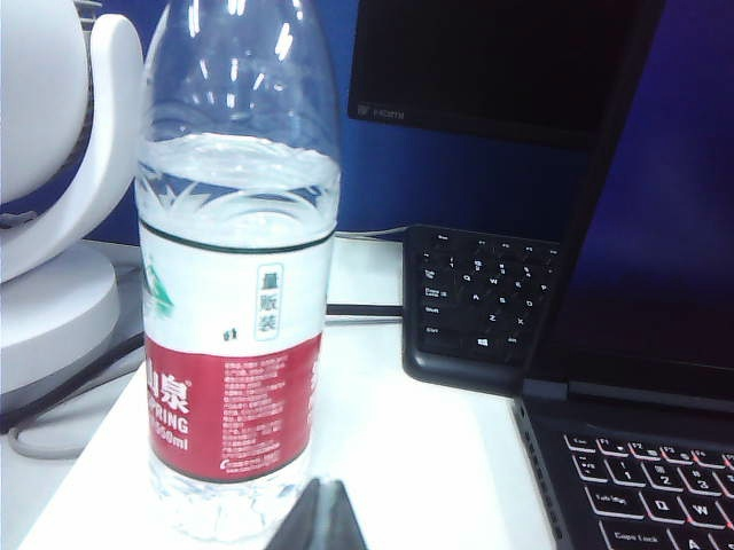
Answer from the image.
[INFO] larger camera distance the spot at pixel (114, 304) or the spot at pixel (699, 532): the spot at pixel (114, 304)
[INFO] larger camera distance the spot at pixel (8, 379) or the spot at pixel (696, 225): the spot at pixel (8, 379)
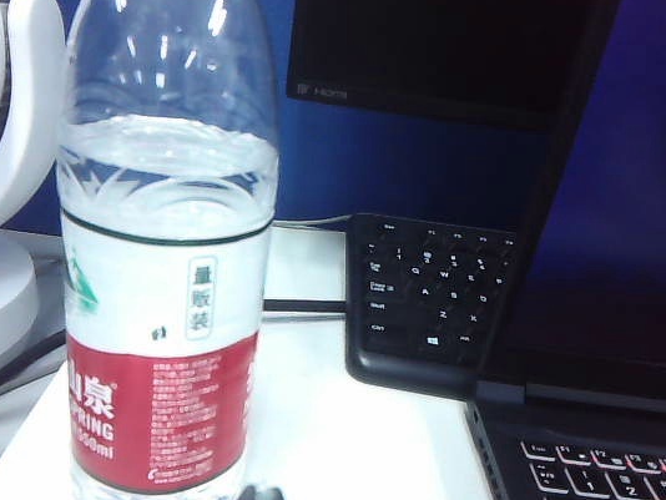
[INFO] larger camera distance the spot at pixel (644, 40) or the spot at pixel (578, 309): the spot at pixel (578, 309)
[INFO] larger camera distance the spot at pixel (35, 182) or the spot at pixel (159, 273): the spot at pixel (35, 182)
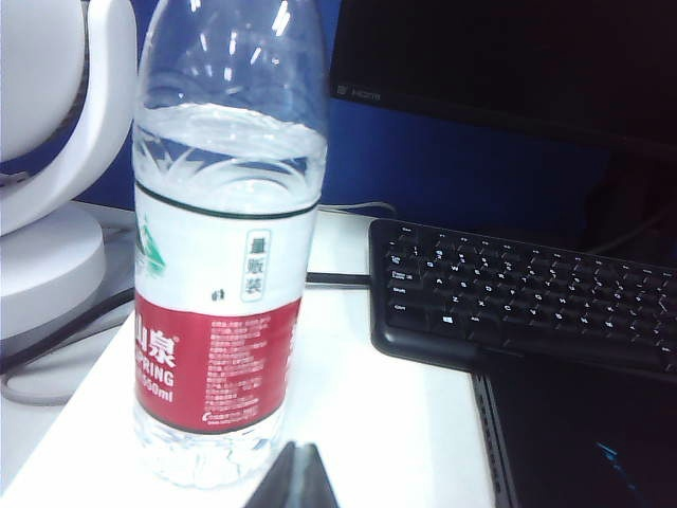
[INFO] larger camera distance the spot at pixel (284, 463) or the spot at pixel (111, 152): the spot at pixel (111, 152)
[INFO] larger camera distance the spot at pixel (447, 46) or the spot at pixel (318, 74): the spot at pixel (447, 46)
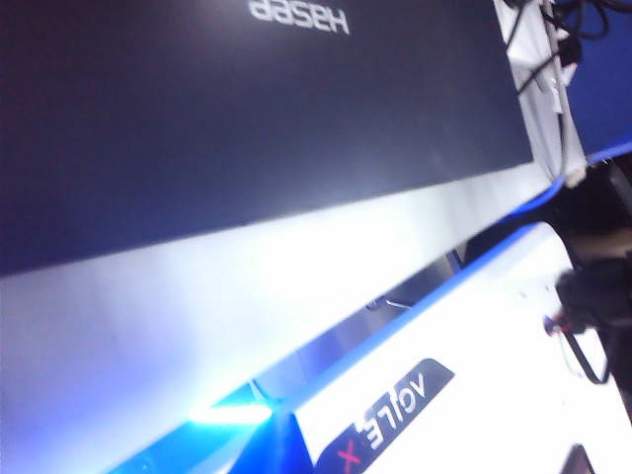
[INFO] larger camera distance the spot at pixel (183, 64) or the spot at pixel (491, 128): the spot at pixel (491, 128)
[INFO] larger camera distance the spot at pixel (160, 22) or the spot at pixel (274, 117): the spot at pixel (274, 117)
